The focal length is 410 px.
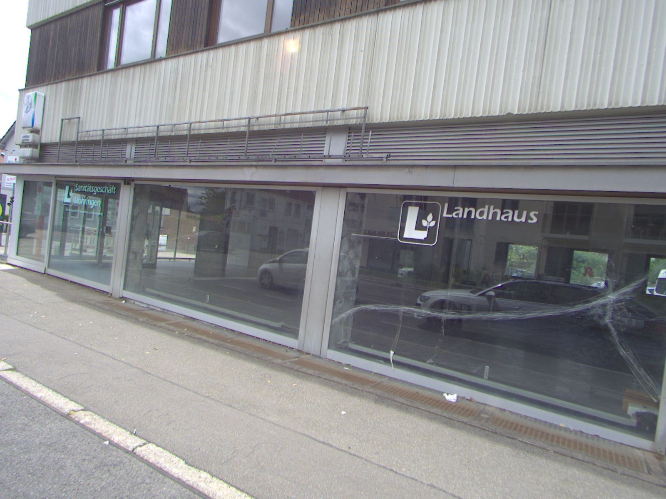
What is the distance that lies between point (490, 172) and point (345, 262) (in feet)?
7.44

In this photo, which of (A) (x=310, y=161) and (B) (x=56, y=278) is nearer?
(A) (x=310, y=161)

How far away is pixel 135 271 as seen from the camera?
8374 mm

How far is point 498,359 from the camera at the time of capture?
6.32 meters

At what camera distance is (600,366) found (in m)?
6.92

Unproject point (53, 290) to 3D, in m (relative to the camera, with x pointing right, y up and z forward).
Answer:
(-5.74, -0.81, 8.32)

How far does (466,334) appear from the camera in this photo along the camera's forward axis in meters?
8.18

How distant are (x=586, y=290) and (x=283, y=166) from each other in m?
11.8

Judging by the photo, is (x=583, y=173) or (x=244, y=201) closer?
(x=583, y=173)

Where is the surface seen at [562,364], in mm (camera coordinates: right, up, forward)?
(3768, -1809, 6746)

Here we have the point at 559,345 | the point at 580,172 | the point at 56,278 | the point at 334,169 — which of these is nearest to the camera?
the point at 580,172

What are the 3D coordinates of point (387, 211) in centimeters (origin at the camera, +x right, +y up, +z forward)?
(234, 156, 1781)

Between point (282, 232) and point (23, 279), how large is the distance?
21.5ft

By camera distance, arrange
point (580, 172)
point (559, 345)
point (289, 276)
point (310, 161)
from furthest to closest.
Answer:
point (289, 276)
point (559, 345)
point (310, 161)
point (580, 172)

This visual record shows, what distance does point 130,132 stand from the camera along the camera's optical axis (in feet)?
26.4

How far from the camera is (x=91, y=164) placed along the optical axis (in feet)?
27.4

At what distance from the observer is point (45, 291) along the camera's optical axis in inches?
323

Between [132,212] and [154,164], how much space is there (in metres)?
1.48

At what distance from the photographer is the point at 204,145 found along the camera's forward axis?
7.09 meters

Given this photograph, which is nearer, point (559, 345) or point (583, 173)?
point (583, 173)

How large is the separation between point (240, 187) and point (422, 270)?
12.3m

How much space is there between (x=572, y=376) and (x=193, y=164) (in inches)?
266

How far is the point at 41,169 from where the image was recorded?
956cm
